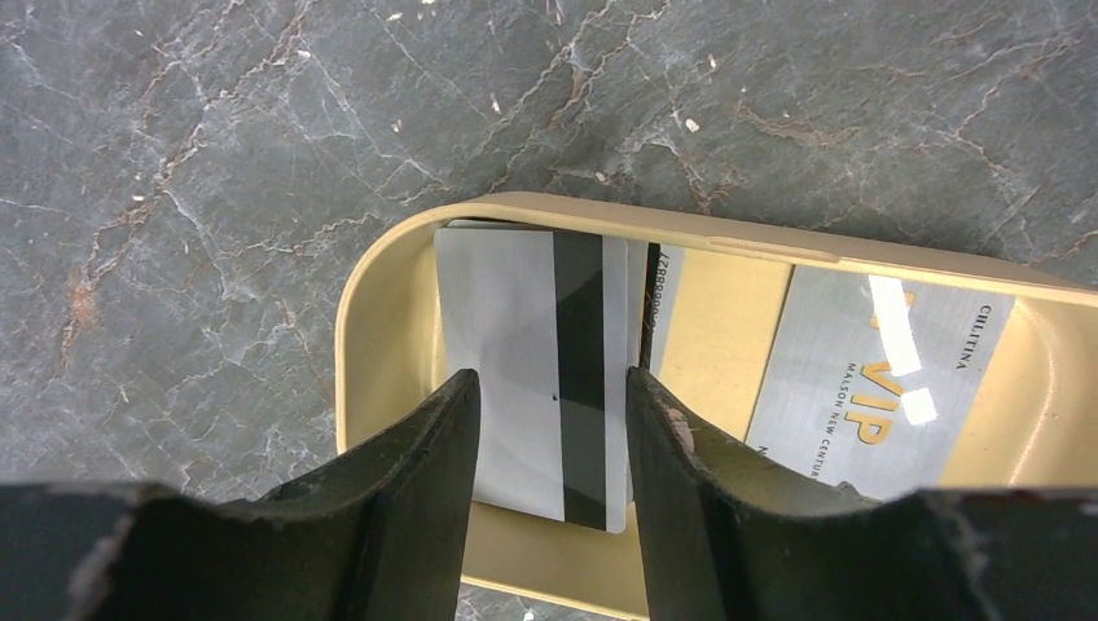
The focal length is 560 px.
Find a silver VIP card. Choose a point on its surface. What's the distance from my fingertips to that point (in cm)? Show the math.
Where the fingertips would meet: at (550, 382), depth ≈ 14.9 cm
Silver VIP card: at (886, 342), depth ≈ 14.7 cm
Forward = object depth − fingertip depth = 14.7 − 14.9 = -0.2 cm
Right of the fingertips ≈ 8.9 cm
Down from the fingertips ≈ -1.1 cm
Total distance = √(forward² + right² + down²) = √((-0.2)² + 8.9² + (-1.1)²) = 9.0 cm
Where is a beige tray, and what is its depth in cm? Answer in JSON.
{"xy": [535, 556], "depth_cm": 15.8}
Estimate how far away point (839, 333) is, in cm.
14.9
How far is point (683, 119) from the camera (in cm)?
14.6
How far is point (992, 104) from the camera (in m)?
0.133
